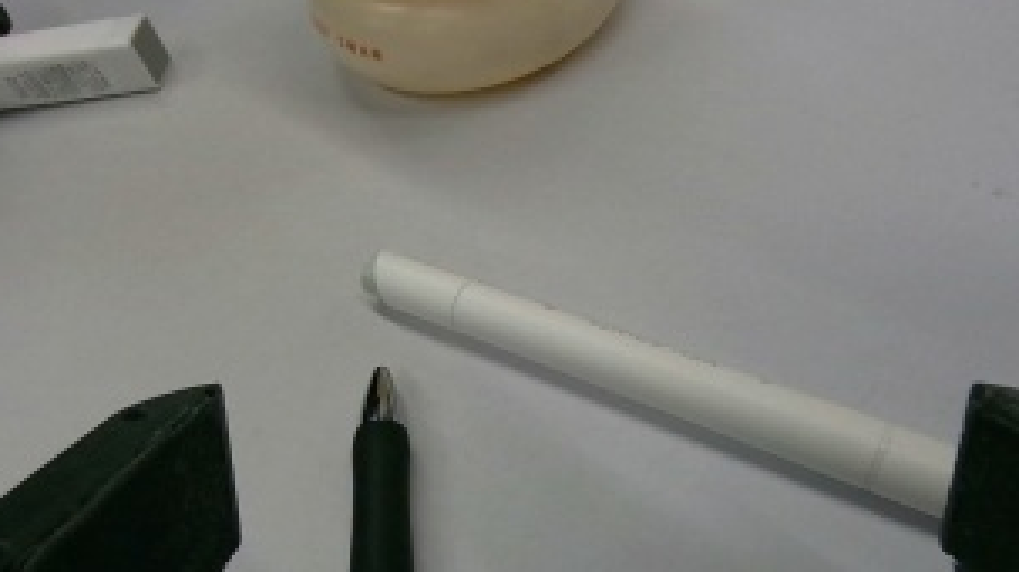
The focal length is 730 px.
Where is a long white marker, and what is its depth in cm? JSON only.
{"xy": [886, 459], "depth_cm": 12.6}
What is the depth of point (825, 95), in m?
0.196
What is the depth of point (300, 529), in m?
0.150
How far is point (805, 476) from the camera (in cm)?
13.7
